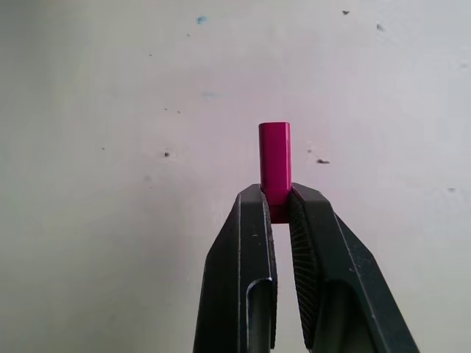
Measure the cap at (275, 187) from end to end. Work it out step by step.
True size: about 3.2 cm
Edge pixels: (274, 123), (276, 222)
Size in the image = sqrt((276 - 274)^2 + (222 - 123)^2) = 99 px
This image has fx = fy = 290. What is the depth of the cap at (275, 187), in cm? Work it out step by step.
Distance = focal length * true size / size in the image = 290 * 3.2 / 99 = 9.4 cm
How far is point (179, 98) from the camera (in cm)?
13.7
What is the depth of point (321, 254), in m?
0.064
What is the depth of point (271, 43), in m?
0.149
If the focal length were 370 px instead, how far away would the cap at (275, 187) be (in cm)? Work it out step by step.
Distance = focal length * true size / size in the image = 370 * 3.2 / 99 = 12.0 cm
